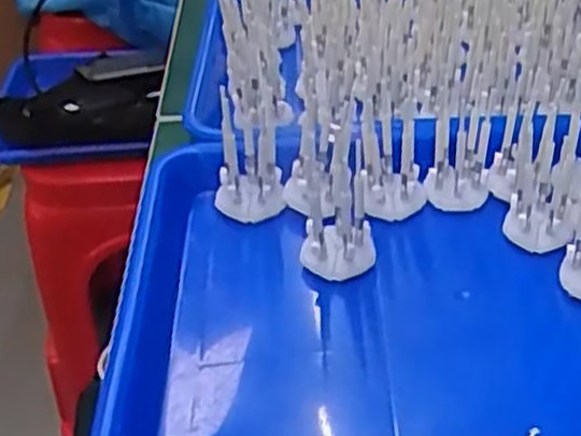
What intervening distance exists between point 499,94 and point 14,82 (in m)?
0.729

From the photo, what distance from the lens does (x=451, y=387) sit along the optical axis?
1.216 ft

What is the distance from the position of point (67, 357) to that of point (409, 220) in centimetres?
81.8

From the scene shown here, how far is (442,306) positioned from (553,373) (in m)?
0.069

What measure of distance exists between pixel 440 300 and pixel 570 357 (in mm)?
74

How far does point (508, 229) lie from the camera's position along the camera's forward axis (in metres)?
0.440

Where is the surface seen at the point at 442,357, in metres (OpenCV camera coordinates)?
(0.075, 0.069, 0.385)

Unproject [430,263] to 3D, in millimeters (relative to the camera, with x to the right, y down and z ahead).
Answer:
(78, 25, 437)

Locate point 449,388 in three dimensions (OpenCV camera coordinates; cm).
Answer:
(7.6, 8.1, 37.0)

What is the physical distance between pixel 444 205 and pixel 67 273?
732mm

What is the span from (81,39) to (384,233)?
3.245 ft

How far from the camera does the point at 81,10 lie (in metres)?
1.286

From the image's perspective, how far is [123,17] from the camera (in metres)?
1.265

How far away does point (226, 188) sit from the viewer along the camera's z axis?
46.8 centimetres

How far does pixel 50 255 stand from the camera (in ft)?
3.566

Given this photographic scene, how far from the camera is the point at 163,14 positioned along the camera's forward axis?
4.063 feet

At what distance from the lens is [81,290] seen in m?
1.101

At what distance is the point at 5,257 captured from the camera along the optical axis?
70.13 inches
